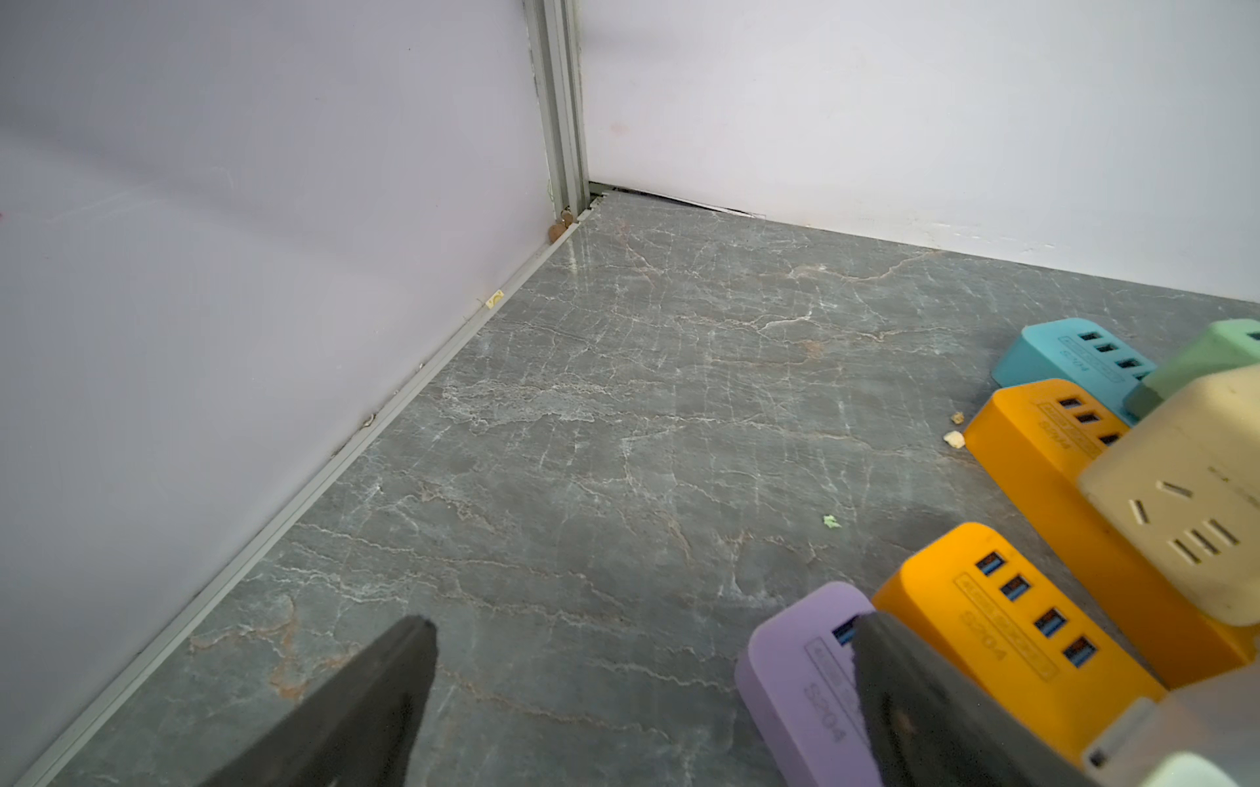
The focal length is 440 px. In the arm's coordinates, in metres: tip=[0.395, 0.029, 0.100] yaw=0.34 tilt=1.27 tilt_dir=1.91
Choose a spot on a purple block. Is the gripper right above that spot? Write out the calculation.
Purple block: pixel (793, 675)
Going straight down, the gripper lands at: (635, 733)
Gap right in the picture ≈ 0.051 m
Gap up in the picture ≈ 0.009 m
Picture right, in the arm's axes = (cos(yaw), sin(yaw)) = (cos(0.34), sin(0.34)) = (0.943, 0.333)
Picture up, in the arm's axes = (-sin(yaw), cos(yaw)) = (-0.333, 0.943)
Move = gap right * picture right + gap up * picture up = 0.051 * (0.943, 0.333) + 0.009 * (-0.333, 0.943) = (0.045, 0.025) m
Target = tip + move = (0.395, 0.029) + (0.045, 0.025) = (0.440, 0.054) m
Distance to move = sqrt(0.045^2 + 0.025^2) = 0.051 m
Lined up (within 0.02 m)? 0.051 >= 0.02, so no
